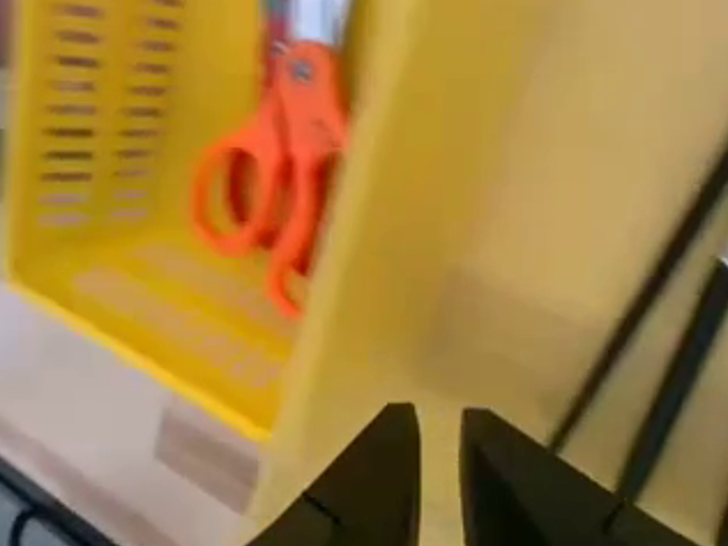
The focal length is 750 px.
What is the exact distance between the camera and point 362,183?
160 mm

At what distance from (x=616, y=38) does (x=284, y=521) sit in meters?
0.16

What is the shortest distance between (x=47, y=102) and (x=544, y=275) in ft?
0.49

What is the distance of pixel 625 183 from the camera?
189 mm

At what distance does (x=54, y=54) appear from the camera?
211 mm

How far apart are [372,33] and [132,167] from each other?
0.300ft

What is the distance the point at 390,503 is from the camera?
0.238 feet

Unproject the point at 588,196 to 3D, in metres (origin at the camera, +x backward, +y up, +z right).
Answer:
(-0.194, 0.019, 0.058)

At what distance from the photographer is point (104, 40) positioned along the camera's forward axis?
0.725 ft

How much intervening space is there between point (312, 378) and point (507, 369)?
2.58 inches

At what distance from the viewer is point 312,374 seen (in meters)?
0.18

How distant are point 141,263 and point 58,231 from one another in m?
0.03

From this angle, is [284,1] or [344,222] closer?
[344,222]

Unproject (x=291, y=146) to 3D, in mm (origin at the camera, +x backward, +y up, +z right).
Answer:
(-214, 36, -20)

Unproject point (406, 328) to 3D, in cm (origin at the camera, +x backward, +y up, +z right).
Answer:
(-22.0, -1.6, 1.3)

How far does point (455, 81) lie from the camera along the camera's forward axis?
0.582ft

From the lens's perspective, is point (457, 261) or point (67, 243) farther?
point (67, 243)

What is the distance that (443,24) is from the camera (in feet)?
0.53

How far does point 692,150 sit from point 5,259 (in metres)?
0.19

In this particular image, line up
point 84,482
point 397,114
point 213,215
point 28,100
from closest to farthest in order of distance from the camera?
point 397,114 → point 28,100 → point 213,215 → point 84,482

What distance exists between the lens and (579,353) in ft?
0.67

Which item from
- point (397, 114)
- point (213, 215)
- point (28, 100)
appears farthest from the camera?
point (213, 215)

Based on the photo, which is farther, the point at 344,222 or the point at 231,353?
the point at 231,353
